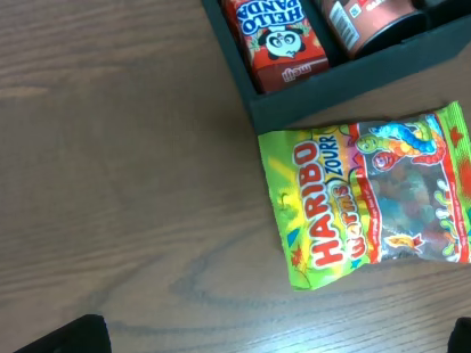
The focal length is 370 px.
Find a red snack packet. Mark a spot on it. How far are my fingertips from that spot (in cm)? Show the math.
Where the fingertips would meet: pixel (272, 336), depth: about 9.5 cm
Red snack packet: pixel (286, 56), depth: about 29.1 cm
Ahead = object depth - fingertip depth = 29.1 - 9.5 = 19.6 cm
Right of the fingertips: about 0.9 cm
Down from the fingertips: about -15.1 cm
Distance = sqrt(ahead^2 + right^2 + down^2) = sqrt(19.6^2 + 0.9^2 + (-15.1)^2) = 24.8 cm
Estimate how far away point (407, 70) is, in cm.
32.5
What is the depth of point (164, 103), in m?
0.35
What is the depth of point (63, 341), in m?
0.08
